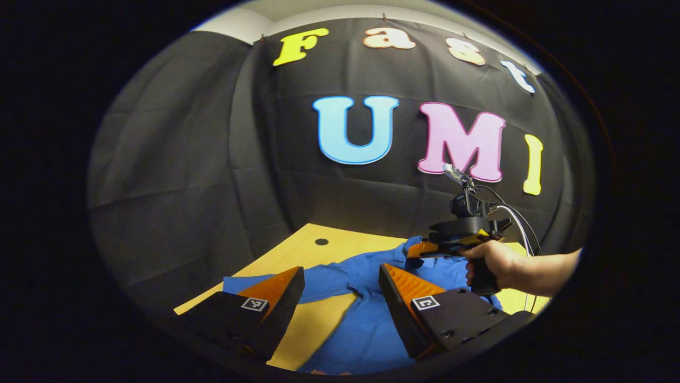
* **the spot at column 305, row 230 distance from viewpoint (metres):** 0.775
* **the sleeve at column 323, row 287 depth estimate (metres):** 0.416
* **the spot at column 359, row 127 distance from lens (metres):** 0.591
